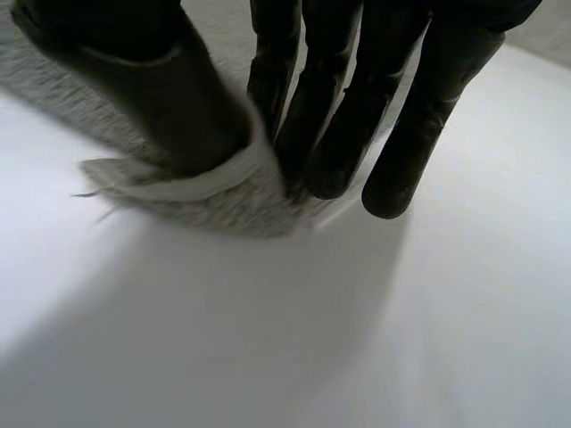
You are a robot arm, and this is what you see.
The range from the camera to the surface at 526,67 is 48.1 cm.
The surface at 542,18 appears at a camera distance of 52.7 cm.
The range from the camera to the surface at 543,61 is 51.2 cm.
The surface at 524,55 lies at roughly 51.4 cm from the camera.
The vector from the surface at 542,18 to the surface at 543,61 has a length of 7.4 cm.
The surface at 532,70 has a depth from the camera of 47.7 cm.
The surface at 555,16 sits 52.1 cm from the camera.
